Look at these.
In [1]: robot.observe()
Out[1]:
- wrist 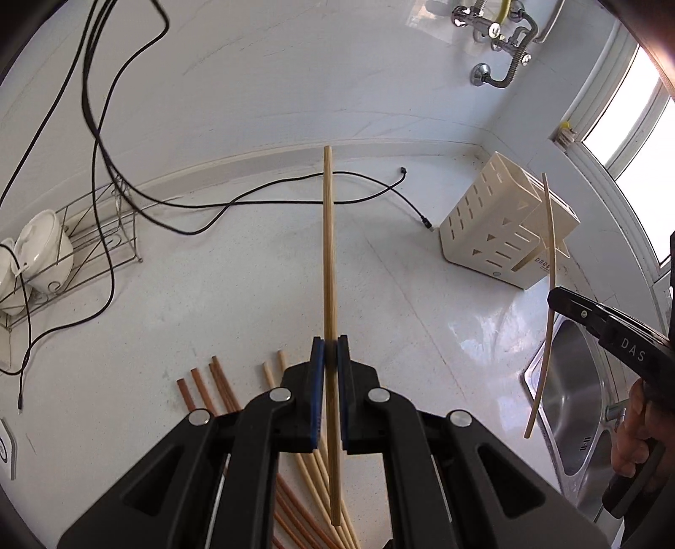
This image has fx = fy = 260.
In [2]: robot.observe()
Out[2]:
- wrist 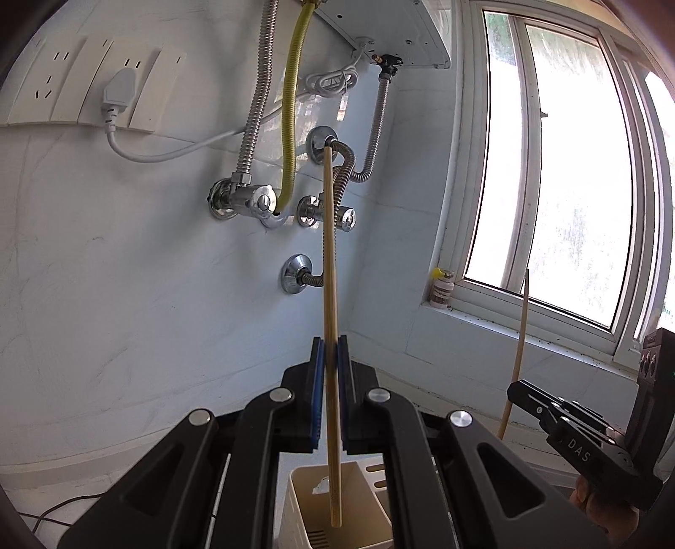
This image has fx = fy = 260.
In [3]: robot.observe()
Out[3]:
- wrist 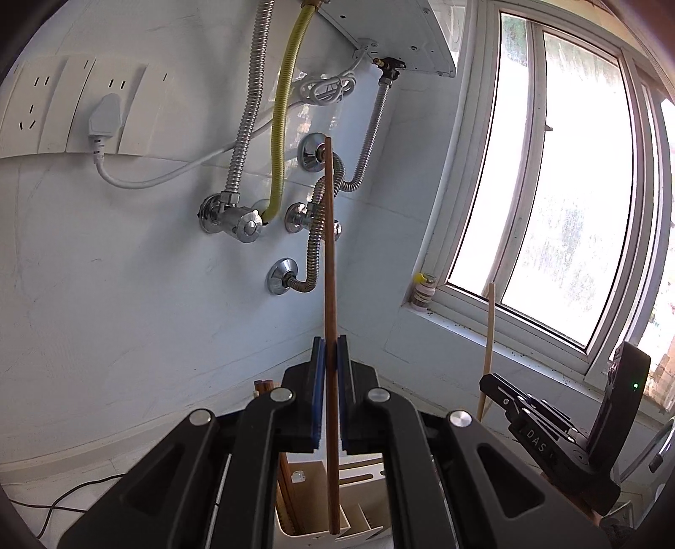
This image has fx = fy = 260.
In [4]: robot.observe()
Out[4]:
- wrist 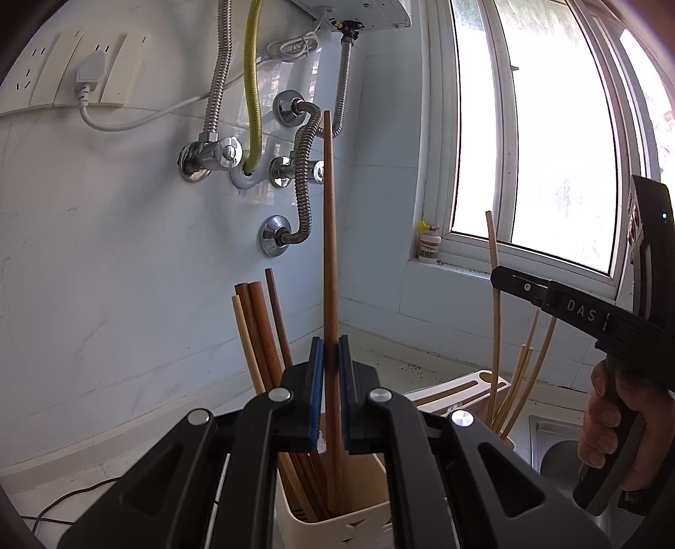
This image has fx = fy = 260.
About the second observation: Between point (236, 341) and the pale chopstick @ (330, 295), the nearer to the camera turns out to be the pale chopstick @ (330, 295).
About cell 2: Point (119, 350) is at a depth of 20.5 centimeters.
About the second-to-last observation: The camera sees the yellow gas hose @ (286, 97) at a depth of 23.2 centimeters.
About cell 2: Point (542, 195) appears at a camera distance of 44.2 centimeters.
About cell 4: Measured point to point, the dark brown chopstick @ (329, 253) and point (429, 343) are 50.8 centimeters apart.
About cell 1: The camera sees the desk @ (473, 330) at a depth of 33.2 centimeters.
